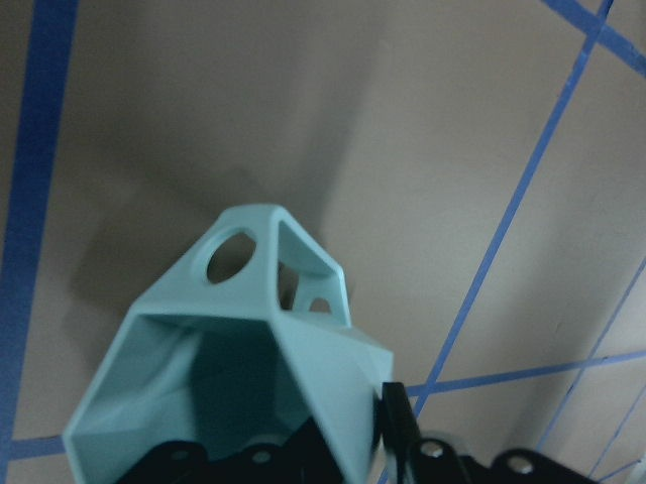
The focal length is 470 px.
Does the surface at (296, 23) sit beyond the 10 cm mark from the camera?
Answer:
Yes.
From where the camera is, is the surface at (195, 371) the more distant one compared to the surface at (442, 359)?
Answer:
No.
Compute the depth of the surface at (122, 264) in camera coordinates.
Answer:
Around 17 cm.
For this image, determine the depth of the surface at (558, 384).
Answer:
Around 45 cm.
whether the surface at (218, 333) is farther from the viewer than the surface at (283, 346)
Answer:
Yes.
